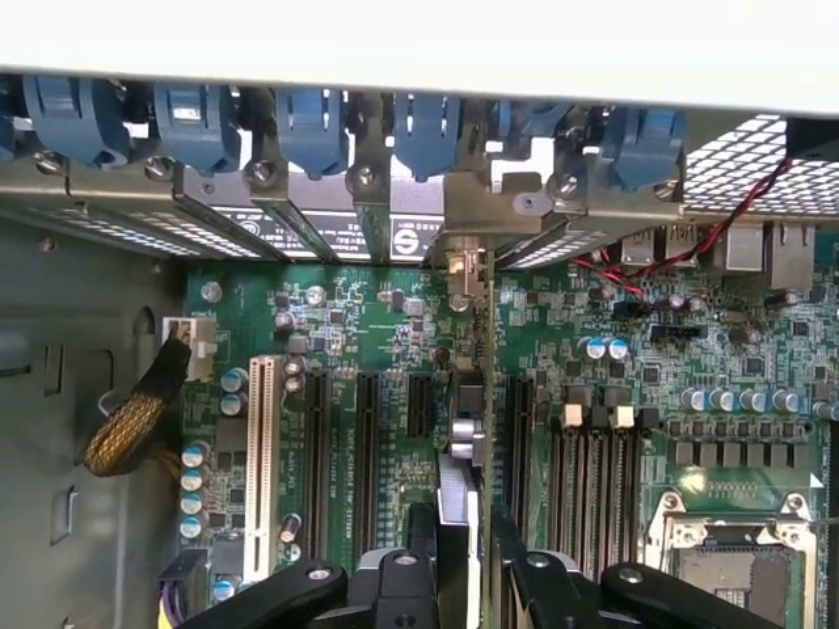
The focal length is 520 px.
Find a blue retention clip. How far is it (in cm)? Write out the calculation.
Location: (428, 130)
Edge pixels: (395, 136), (458, 136)
Size in pixels = 458 - 395 = 63 px
Physical size ≈ 1.1 cm
Depth = focal length × physical size / size in pixels = 520 × 1.1 / 63 = 9.1 cm
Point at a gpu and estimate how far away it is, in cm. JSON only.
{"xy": [462, 493], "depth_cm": 12.6}
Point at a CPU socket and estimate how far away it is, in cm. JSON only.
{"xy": [733, 557], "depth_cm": 21.7}
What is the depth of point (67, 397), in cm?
14.6
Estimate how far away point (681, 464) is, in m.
0.213
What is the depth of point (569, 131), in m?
0.102
